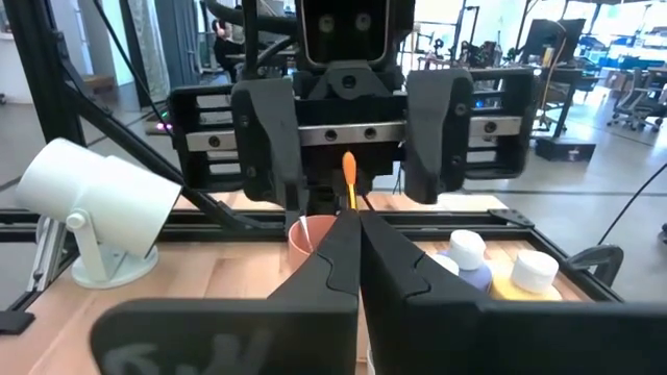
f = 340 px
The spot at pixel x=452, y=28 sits 176in from the camera.
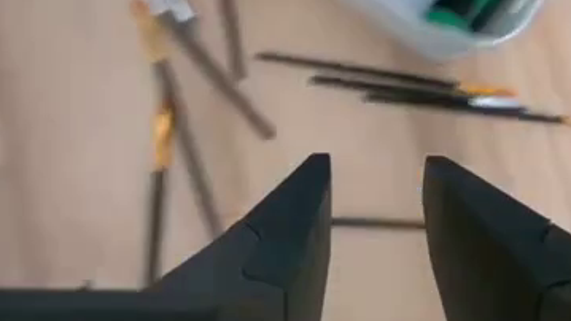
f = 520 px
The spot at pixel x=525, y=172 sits 13in from the camera.
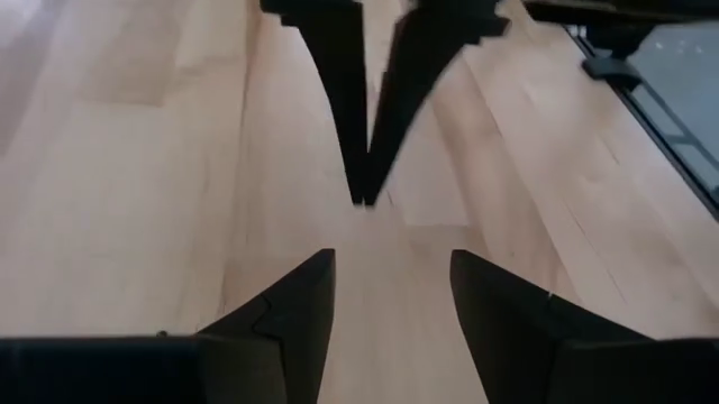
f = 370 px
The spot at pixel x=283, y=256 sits 7in from the camera.
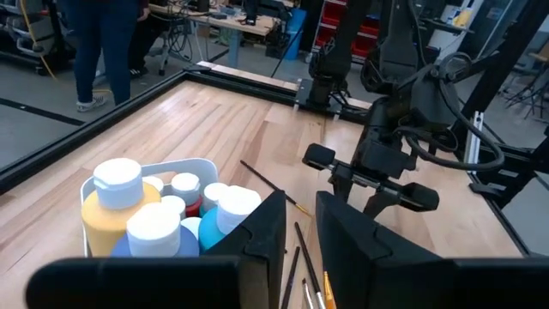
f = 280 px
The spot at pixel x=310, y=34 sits 164in from the camera.
